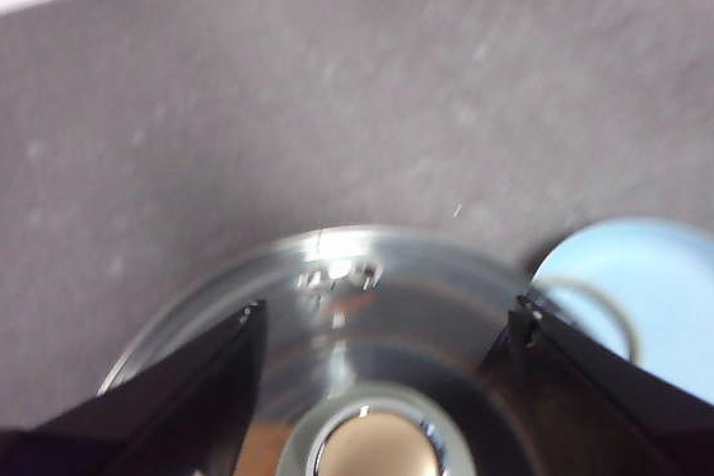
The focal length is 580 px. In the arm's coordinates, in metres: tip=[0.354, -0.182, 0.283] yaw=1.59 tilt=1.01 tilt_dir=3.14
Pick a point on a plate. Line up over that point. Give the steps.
Plate: pixel (687, 315)
Where the gripper would land: (383, 421)
Gap right in the picture ≈ 0.226 m
Gap up in the picture ≈ 0.132 m
Picture right, in the arm's axes = (cos(yaw), sin(yaw)) = (cos(1.59), sin(1.59)) = (-0.019, 1.000)
Picture up, in the arm's axes = (-sin(yaw), cos(yaw)) = (-1.000, -0.019)
Move = gap right × picture right + gap up × picture up = 0.226 × (-0.019, 1.000) + 0.132 × (-1.000, -0.019) = (-0.136, 0.223) m
Goal = tip + move = (0.354, -0.182) + (-0.136, 0.223) = (0.218, 0.041) m
Length of the move = √((-0.136)² + 0.223²) = 0.261 m
Already lined up (within 0.02 m)? 0.261 ≥ 0.02, so no
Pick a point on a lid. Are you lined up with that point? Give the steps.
Lid: pixel (357, 301)
Where the gripper would land: (383, 421)
Gap right in the picture ≈ -0.013 m
Gap up in the picture ≈ 0.084 m
Picture right, in the arm's axes = (cos(yaw), sin(yaw)) = (cos(1.59), sin(1.59)) = (-0.019, 1.000)
Picture up, in the arm's axes = (-sin(yaw), cos(yaw)) = (-1.000, -0.019)
Move = gap right × picture right + gap up × picture up = -0.013 × (-0.019, 1.000) + 0.084 × (-1.000, -0.019) = (-0.084, -0.015) m
Goal = tip + move = (0.354, -0.182) + (-0.084, -0.015) = (0.270, -0.197) m
Length of the move = √((-0.084)² + (-0.015)²) = 0.085 m
Lined up (within 0.02 m)? 0.085 ≥ 0.02, so no
